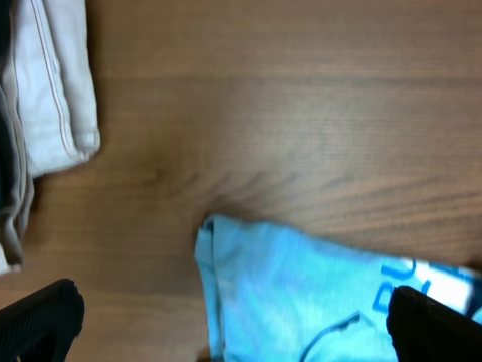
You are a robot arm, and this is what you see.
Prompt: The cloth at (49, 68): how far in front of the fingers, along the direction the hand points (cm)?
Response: About 17.8cm.

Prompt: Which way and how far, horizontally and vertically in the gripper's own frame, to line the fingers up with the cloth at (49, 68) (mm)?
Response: 135mm to the left; 42mm up.

